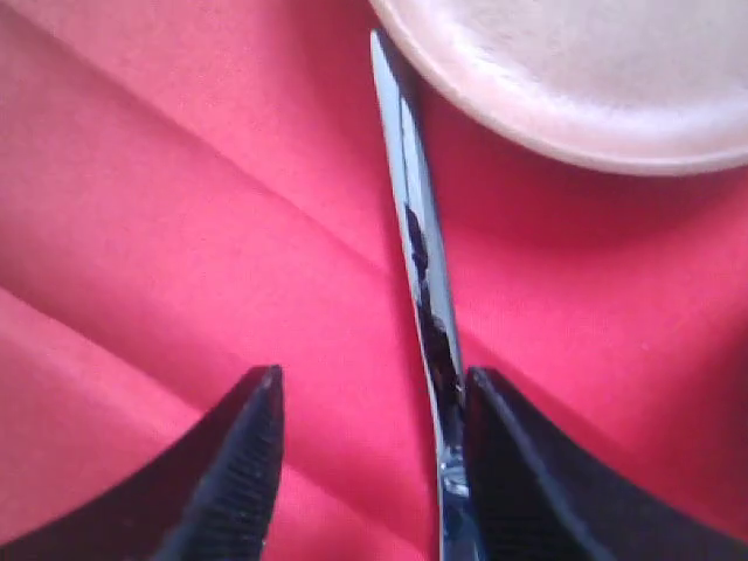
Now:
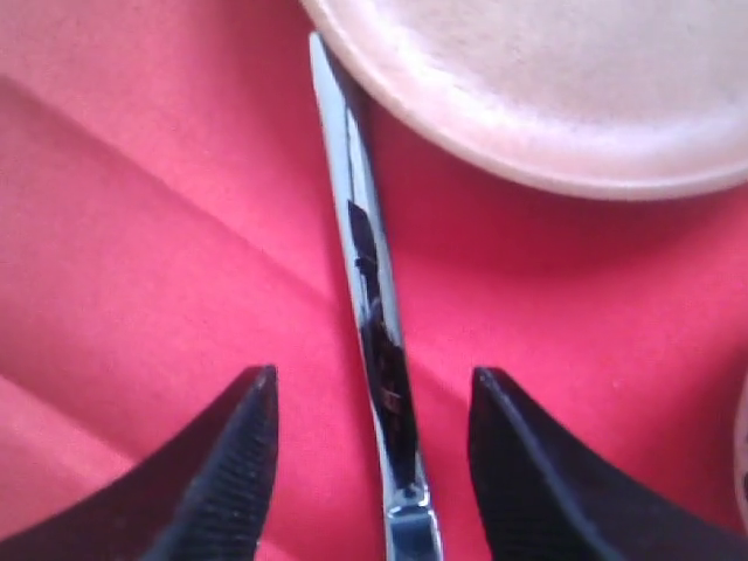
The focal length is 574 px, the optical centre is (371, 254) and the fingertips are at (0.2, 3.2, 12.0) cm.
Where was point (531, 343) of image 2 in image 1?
[566, 309]
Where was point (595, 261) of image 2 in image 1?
[625, 233]
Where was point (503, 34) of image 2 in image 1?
[544, 30]
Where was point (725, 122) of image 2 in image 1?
[742, 106]
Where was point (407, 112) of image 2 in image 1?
[460, 98]
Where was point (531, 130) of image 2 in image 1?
[571, 114]
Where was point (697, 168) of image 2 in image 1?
[718, 147]
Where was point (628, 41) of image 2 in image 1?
[653, 35]
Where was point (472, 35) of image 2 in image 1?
[517, 31]
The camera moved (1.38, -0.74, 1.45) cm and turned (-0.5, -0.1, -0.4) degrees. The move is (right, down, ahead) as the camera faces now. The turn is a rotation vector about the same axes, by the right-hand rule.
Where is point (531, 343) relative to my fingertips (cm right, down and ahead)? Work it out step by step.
In image 1: (566, 309)
Lens distortion: small
Without the rotation = (566, 309) rotated by (0.5, 0.1, 0.4) degrees = (567, 305)
Shift in y = 305 − 343 = -38 px
Pixels from centre = 305 − 254 = 51 px
Depth = (focal length × move down − pixels from centre × move ahead) / shift = (574 × (-0.74) − 51 × 1.45) / (-38) = (-424.76 − 73.95) / (-38) = -498.71 / (-38) = 13.1 cm
Right of the camera = (x − centre x) × depth / focal length = (531 − 371) × 13.1 / 574 = 3.7 cm
Down from the camera = (y − centre y) × depth / focal length = (343 − 254) × 13.1 / 574 = 2.0 cm
From the fingertips = (right, down, depth) − fingertips = (3.7, 2.0, 13.1) − (0.2, 3.2, 12.0) = (3.5, -1.2, 1.1) cm
Would the fingertips close on that exact spot? maybe
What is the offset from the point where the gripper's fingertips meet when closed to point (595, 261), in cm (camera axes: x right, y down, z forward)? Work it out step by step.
In image 1: (625, 233)
Lens distortion: small
Without the rotation = (625, 233) rotated by (0.5, 0.1, 0.4) degrees = (626, 230)
Shift in x = 626 − 595 = 31 px
Pixels from centre = 626 − 371 = 255 px
Depth = (focal length × move right − pixels from centre × move ahead) / shift = (574 × 1.38 − 255 × 1.45) / 31 = (792.12 − 369.75) / 31 = 422.37 / 31 = 13.6 cm
Right of the camera = (x − centre x) × depth / focal length = (595 − 371) × 13.6 / 574 = 5.3 cm
Down from the camera = (y − centre y) × depth / focal length = (261 − 254) × 13.6 / 574 = 0.2 cm
From the fingertips = (right, down, depth) − fingertips = (5.3, 0.2, 13.6) − (0.2, 3.2, 12.0) = (5.1, -3.0, 1.6) cm
Would the fingertips close on that exact spot? no
